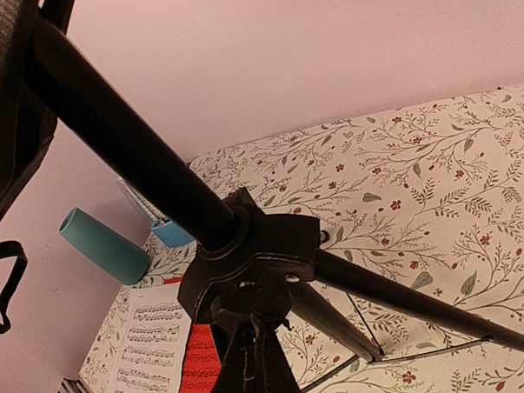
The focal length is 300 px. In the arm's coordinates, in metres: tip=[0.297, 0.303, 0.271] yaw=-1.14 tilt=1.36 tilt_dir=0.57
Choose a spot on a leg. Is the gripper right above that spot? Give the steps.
Leg: at (334, 272)
Where the gripper would land: (254, 336)
Offset right in the picture: about 0.028 m
Offset up in the picture: about 0.025 m
Picture right, in the arm's axes = (cos(yaw), sin(yaw)) = (cos(-1.14), sin(-1.14)) = (0.418, -0.909)
Picture up, in the arm's axes = (-sin(yaw), cos(yaw)) = (0.909, 0.418)
Move = offset right * picture right + offset up * picture up = 0.028 * (0.418, -0.909) + 0.025 * (0.909, 0.418) = (0.034, -0.015) m
Target = tip + move = (0.297, 0.303) + (0.034, -0.015) = (0.331, 0.288) m
Distance to move = sqrt(0.034^2 + (-0.015)^2) = 0.037 m
Lined up (within 0.02 m)? 0.037 >= 0.02, so no
